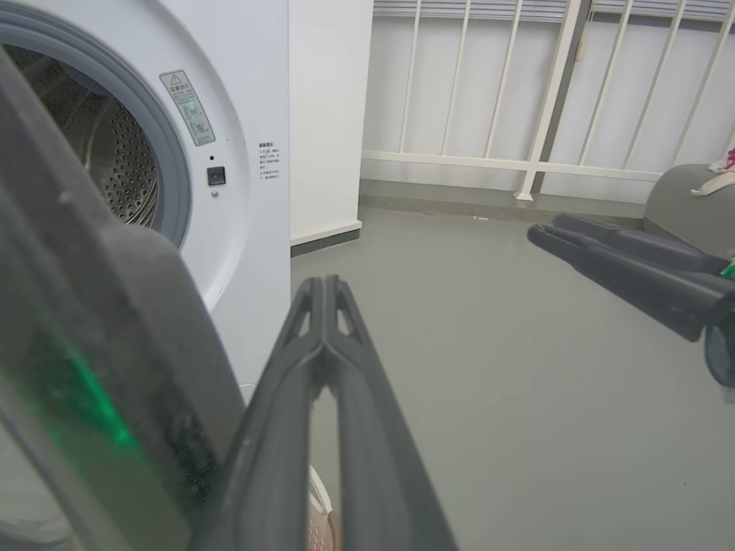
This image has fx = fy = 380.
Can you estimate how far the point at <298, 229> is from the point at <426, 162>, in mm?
About 934 millimeters.
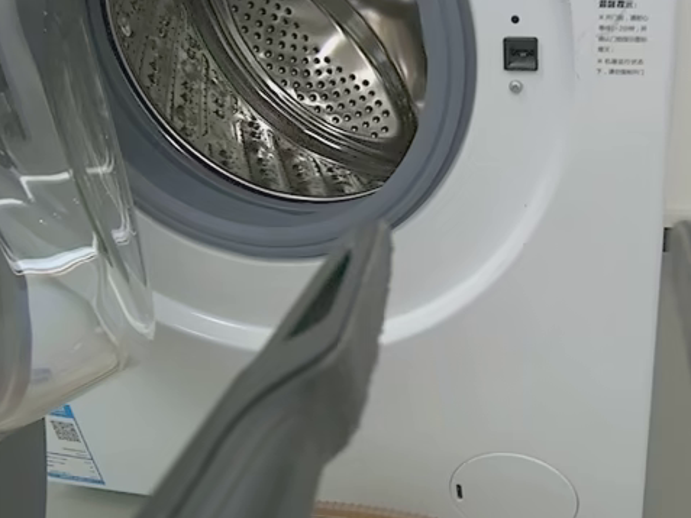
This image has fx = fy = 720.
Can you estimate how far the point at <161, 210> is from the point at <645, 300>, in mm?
About 384 millimeters.
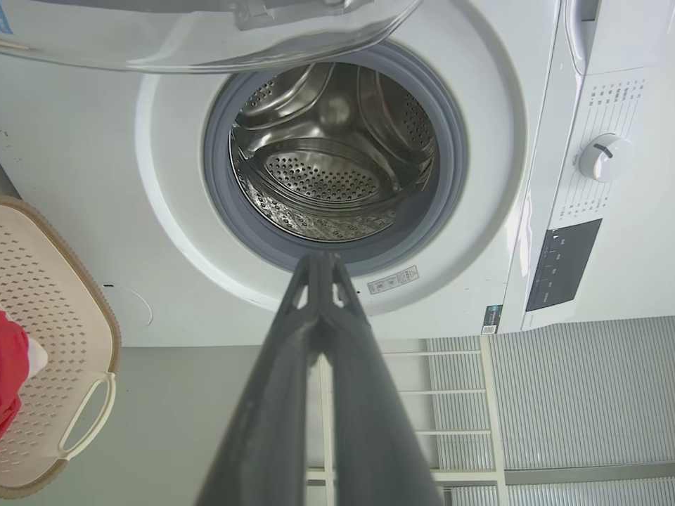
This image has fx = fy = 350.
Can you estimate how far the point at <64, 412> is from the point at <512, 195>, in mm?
About 660 millimeters.
